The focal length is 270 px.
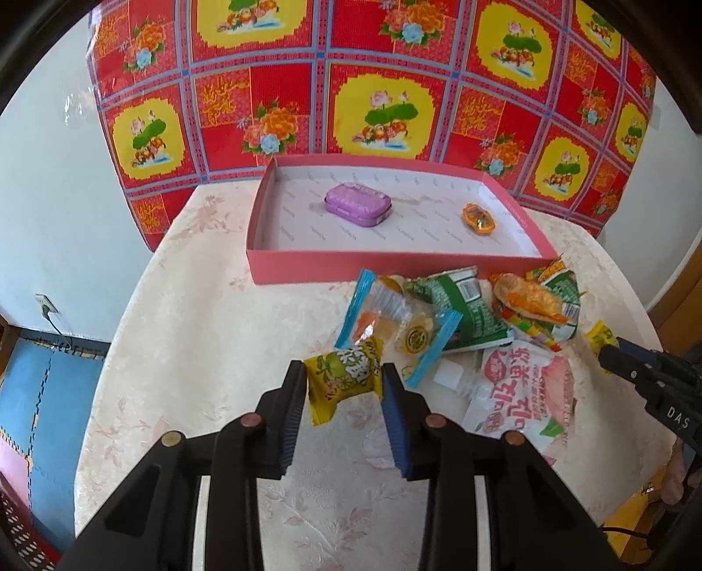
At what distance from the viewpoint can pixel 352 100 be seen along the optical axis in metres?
0.230

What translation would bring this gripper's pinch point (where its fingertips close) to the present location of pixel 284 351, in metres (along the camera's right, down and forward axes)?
(-0.033, -0.003, 0.027)

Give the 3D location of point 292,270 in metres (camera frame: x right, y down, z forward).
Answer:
(-0.032, -0.020, 0.180)

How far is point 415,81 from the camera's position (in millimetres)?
209

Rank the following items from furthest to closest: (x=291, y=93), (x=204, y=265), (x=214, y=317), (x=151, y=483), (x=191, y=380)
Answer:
(x=291, y=93), (x=204, y=265), (x=214, y=317), (x=191, y=380), (x=151, y=483)

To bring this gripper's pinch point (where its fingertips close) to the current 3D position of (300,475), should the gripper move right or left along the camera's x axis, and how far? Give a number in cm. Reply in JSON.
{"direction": "left", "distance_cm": 2.0}

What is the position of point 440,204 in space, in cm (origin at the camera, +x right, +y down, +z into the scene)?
(11.5, -10.8, 27.7)

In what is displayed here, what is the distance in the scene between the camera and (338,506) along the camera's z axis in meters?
0.104

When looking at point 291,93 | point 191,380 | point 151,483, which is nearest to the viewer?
point 151,483

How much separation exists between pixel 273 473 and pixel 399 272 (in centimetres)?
15.5

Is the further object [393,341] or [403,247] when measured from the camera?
[403,247]

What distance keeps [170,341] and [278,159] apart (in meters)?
0.224

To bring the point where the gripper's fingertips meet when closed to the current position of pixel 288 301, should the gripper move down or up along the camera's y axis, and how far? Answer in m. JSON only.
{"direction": "up", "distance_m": 0.034}

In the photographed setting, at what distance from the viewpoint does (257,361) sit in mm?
152

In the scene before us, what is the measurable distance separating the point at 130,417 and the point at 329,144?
31.5 centimetres

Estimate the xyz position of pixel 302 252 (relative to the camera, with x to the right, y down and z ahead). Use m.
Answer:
(-0.024, -0.030, 0.168)

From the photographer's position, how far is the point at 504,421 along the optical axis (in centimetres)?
11.2

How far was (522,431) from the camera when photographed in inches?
4.00

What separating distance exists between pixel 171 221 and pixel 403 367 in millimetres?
365

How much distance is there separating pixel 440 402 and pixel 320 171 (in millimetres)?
267

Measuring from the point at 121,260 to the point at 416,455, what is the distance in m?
0.542

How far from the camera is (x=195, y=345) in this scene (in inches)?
5.99

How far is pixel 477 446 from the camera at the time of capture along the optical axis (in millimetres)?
64

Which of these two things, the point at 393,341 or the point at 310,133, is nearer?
the point at 393,341

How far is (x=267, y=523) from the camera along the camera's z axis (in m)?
0.094

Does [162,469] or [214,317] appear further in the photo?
[214,317]

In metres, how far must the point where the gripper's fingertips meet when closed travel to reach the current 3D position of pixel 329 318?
0.050
